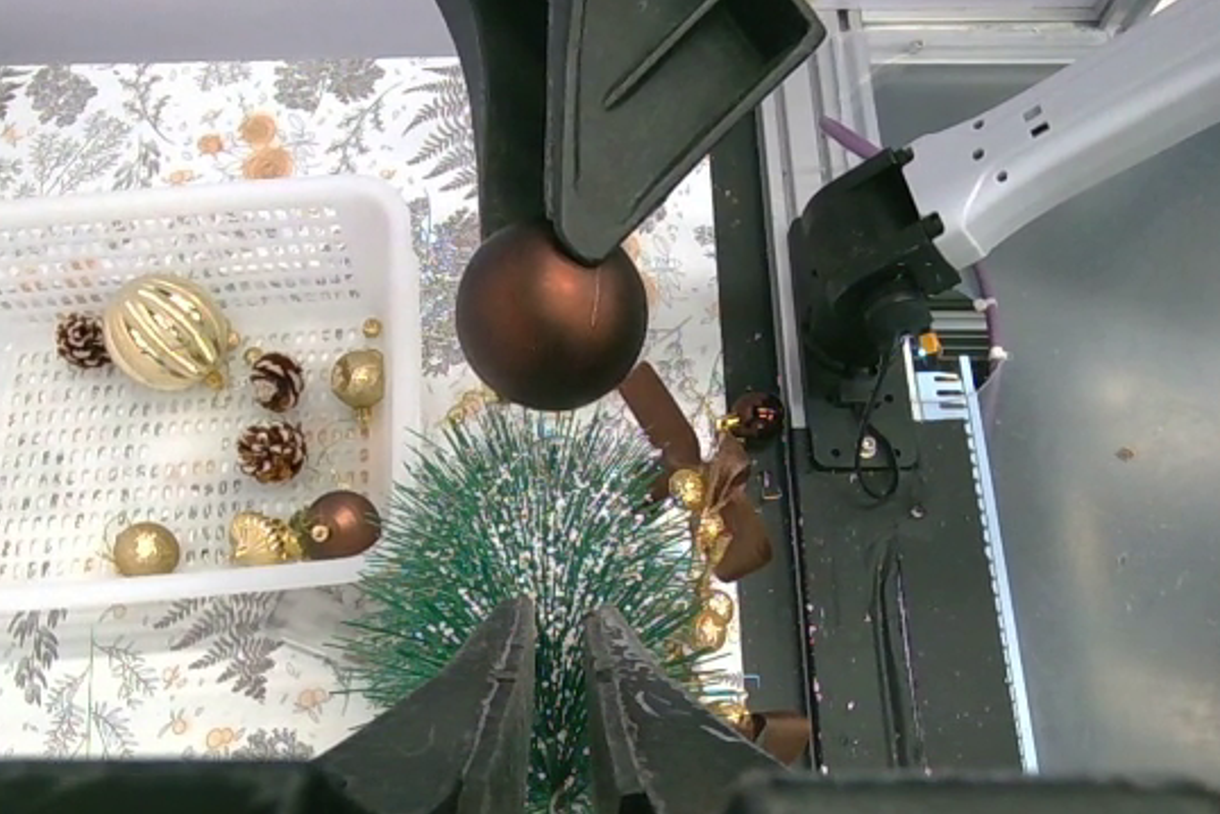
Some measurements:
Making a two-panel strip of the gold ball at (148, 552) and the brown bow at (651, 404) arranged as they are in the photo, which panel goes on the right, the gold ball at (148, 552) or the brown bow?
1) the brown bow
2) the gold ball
1) the brown bow
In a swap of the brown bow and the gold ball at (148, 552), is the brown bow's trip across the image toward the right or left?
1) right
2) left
2) left
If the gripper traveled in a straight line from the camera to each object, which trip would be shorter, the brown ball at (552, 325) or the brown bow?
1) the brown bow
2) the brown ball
2) the brown ball
